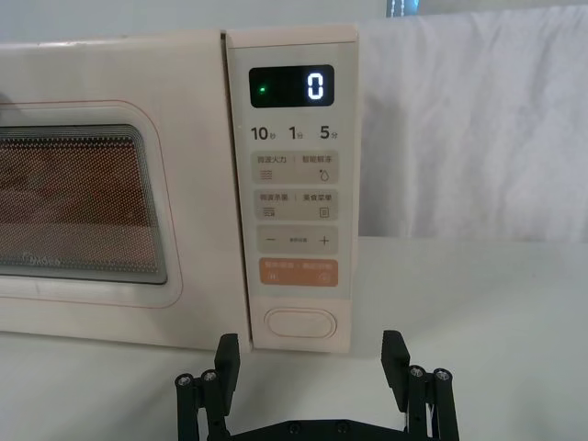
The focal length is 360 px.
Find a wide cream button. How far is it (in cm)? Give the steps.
Position in the image: (301, 323)
Opposite edges: (264, 321), (336, 324)
Size in pixels = √((336 − 264)² + (324 − 321)²) = 72 px
Physical size ≈ 5.8 cm
Depth = focal length × physical size ÷ size in pixels = 360 × 5.8 ÷ 72 = 29.0 cm
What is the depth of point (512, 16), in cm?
50.4
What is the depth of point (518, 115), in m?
0.533
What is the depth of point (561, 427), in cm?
24.5
